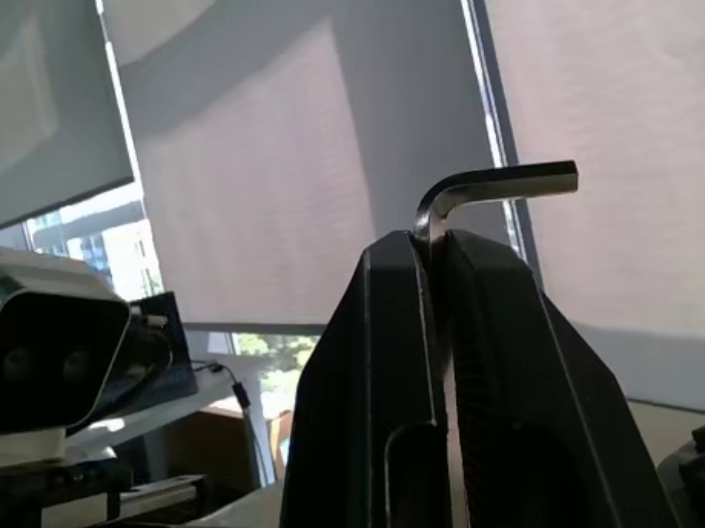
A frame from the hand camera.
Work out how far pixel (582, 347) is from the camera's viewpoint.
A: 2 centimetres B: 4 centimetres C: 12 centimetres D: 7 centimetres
D
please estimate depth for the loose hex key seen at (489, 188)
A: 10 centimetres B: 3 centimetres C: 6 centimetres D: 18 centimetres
A
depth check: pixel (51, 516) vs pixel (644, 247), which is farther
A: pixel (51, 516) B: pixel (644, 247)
B
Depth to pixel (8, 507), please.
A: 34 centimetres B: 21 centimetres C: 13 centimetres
C
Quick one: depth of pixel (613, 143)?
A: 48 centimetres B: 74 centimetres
B
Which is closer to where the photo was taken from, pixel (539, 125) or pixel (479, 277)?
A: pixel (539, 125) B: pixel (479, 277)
B
